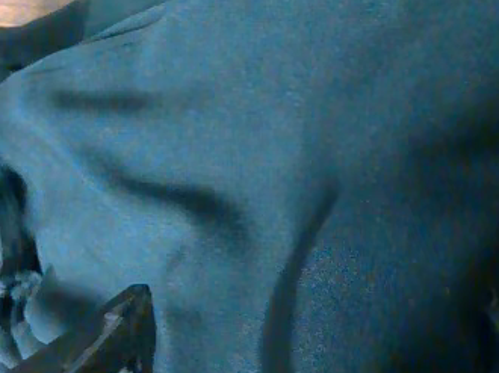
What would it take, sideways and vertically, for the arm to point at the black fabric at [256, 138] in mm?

Left 13 millimeters and up 20 millimeters

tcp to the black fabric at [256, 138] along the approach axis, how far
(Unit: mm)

45 millimeters

